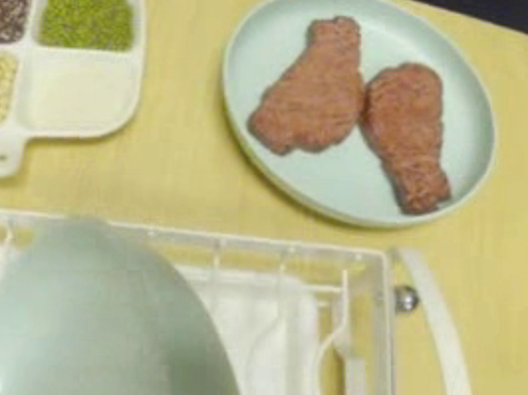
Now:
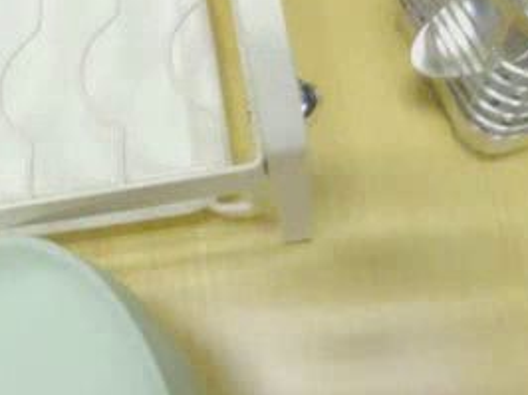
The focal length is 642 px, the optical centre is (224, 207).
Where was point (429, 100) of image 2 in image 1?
out of view
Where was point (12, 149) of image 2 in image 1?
out of view
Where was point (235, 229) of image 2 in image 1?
out of view
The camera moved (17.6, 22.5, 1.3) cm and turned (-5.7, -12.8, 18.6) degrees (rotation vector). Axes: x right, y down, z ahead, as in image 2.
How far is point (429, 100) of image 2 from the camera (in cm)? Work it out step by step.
Match in image 1: out of view, so can't triangulate
Estimated depth ≈ 25.4 cm
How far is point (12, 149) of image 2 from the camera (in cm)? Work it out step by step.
Match in image 1: out of view, so can't triangulate
Estimated depth ≈ 26.7 cm
